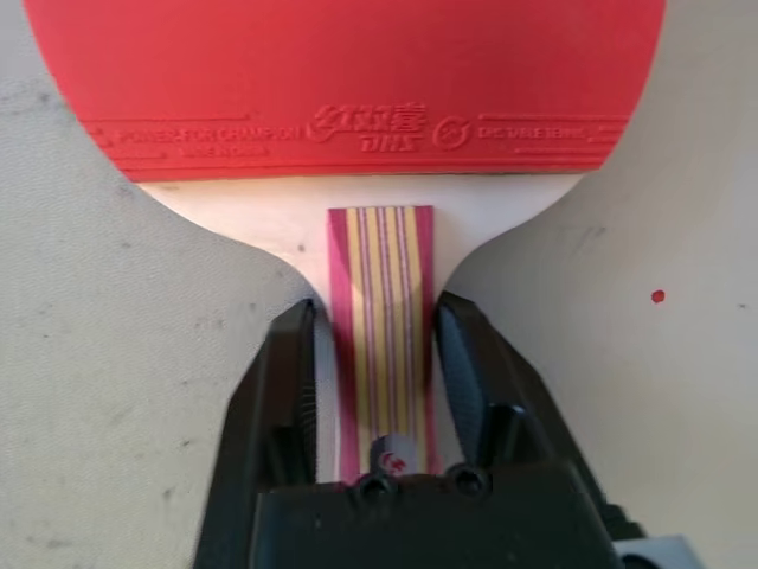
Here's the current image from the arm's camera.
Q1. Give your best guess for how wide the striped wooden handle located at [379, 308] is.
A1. Approx. 2.4 cm.

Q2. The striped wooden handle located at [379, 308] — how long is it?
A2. Approx. 5.7 cm.

